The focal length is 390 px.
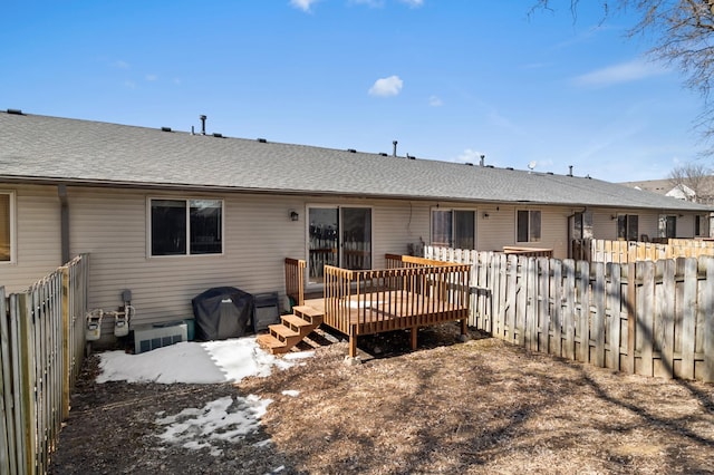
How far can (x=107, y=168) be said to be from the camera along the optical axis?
6.70 m

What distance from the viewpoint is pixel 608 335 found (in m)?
5.17

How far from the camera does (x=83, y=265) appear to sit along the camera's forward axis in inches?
226

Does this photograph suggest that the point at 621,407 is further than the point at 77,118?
No

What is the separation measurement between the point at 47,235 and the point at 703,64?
13.4 metres

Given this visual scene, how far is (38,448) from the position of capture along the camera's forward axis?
9.07 ft

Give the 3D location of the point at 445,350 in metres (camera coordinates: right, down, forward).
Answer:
(1.42, 1.81, 6.23)

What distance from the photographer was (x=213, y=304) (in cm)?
708

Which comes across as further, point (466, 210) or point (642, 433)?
point (466, 210)

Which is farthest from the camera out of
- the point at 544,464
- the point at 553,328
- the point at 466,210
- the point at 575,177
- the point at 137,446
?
the point at 575,177

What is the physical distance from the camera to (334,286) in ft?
20.8

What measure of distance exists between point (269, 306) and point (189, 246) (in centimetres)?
190

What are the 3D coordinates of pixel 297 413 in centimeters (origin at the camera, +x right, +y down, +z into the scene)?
(-63, 185, 411)

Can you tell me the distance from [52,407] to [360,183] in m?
7.28

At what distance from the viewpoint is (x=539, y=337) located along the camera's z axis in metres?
6.14

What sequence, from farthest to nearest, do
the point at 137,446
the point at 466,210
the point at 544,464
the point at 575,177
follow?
the point at 575,177
the point at 466,210
the point at 137,446
the point at 544,464

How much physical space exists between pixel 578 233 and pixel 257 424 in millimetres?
13446

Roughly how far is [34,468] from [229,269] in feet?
17.4

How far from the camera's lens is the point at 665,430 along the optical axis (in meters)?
3.35

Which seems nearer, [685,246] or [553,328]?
[553,328]

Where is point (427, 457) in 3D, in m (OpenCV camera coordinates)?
(0.57, 1.77, 3.14)

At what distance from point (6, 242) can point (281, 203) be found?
4.51 metres

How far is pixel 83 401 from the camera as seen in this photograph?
452cm
